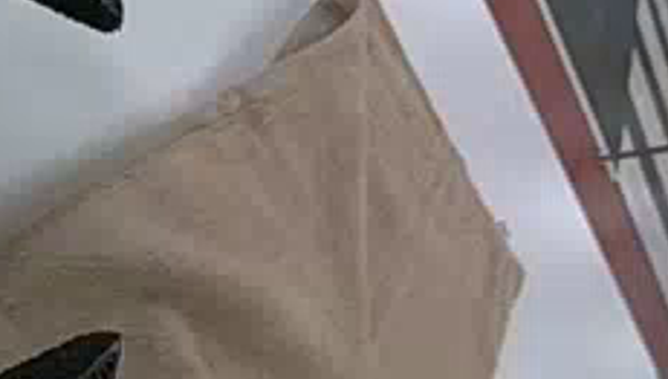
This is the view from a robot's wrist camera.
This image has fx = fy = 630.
**Question:** Checking: how far is pixel (449, 235) from pixel (229, 4)?
(1) 25.4 cm
(2) 14.1 cm
**Answer:** 1

**Question:** How much extra depth does pixel (620, 169) have over pixel (328, 117)?
(1) 496.6 cm
(2) 708.8 cm
(3) 347.9 cm
(4) 1011.9 cm
**Answer:** 3

**Question:** Is pixel (449, 235) less than 80 cm from the camera?
(1) Yes
(2) No
**Answer:** 1

**Question:** Does the gap between the lens and pixel (542, 337) exceed 50 cm?
(1) No
(2) Yes
**Answer:** 2

**Question:** What's the distance to pixel (229, 4) from the camera position?
(1) 22.3 cm
(2) 34.6 cm
(3) 9.2 cm
(4) 14.3 cm
**Answer:** 2

**Question:** How far is pixel (394, 195) from where the picture was taken?
(1) 76.8 cm
(2) 44.3 cm
**Answer:** 2

**Question:** what is distance of pixel (166, 15) to the camera
(1) 53.8 cm
(2) 31.2 cm
**Answer:** 2

